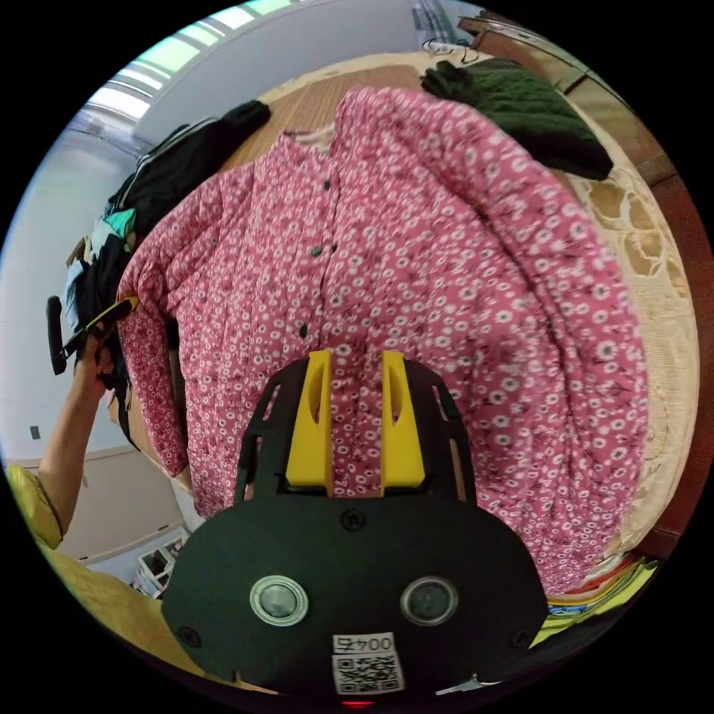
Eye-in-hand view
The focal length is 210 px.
The distance from the camera to the surface at x=242, y=319 exceeds that to the surface at x=405, y=523 by 25.6 cm.
Between the surface at x=529, y=334 and the surface at x=486, y=519, the one closer to the camera is the surface at x=486, y=519.
As the crow flies, the surface at x=486, y=519 to the surface at x=242, y=319 is 35.8 cm.
From the viewpoint, the surface at x=242, y=222 is farther than the surface at x=384, y=219 by approximately 8.9 cm.
